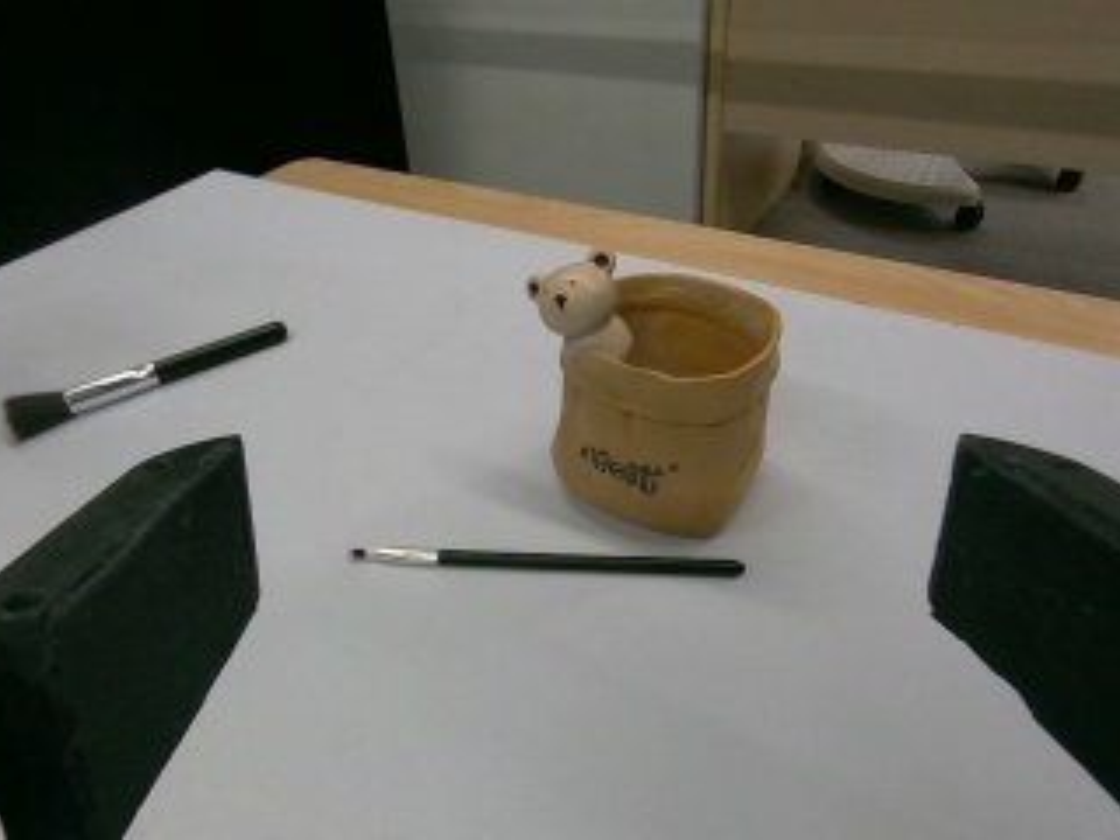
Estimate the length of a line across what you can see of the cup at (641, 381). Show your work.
Actual size ~ 9.6 cm
Endpoints: (610, 512), (667, 274)
Size in the image = sqrt((667 - 610)**2 + (512 - 274)**2) = 245 px
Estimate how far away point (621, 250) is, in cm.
52.7
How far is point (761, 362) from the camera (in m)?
0.248
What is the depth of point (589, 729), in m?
0.234
